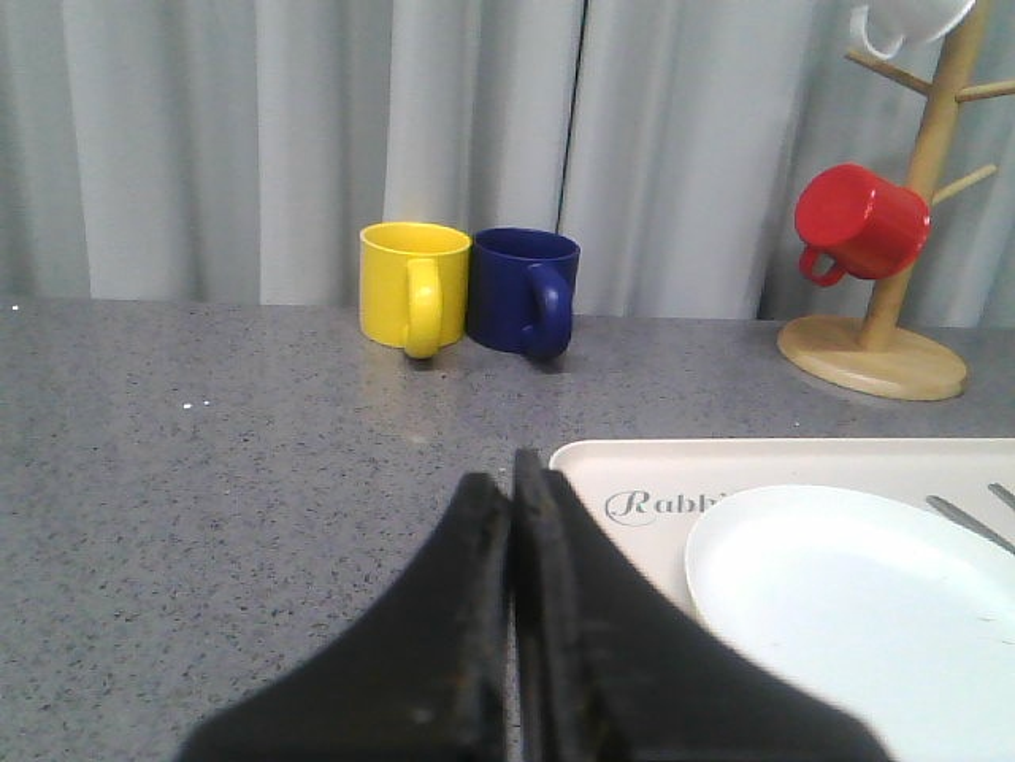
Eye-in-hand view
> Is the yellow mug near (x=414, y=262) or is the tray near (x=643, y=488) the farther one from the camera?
the yellow mug
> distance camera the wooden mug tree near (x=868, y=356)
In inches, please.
25.8 in
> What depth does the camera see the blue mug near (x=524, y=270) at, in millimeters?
589 mm
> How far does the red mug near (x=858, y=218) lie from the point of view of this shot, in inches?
21.9 in
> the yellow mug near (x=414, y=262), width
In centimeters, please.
8.2 cm
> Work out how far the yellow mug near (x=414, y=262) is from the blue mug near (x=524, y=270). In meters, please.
0.083 m
